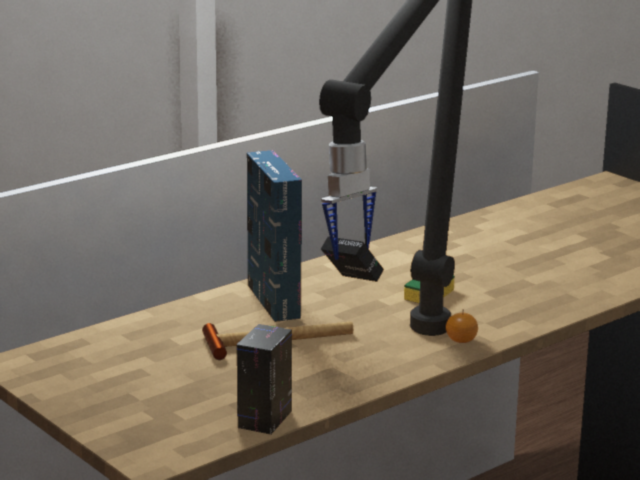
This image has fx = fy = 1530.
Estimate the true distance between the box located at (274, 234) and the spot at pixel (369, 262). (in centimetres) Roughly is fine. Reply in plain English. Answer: Estimated: 39 centimetres.
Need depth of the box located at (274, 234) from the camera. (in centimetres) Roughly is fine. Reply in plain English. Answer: Estimated at 290 centimetres.
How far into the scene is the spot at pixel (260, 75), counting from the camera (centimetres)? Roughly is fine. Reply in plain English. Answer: It's about 596 centimetres away.
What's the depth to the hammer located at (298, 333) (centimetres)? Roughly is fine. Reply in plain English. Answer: Depth: 288 centimetres.
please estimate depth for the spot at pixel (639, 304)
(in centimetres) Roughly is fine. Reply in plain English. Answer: It's about 310 centimetres away.
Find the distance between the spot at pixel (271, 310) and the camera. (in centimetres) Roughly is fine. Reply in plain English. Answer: Approximately 298 centimetres.
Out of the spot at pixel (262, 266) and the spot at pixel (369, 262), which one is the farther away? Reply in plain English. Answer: My answer is the spot at pixel (262, 266).
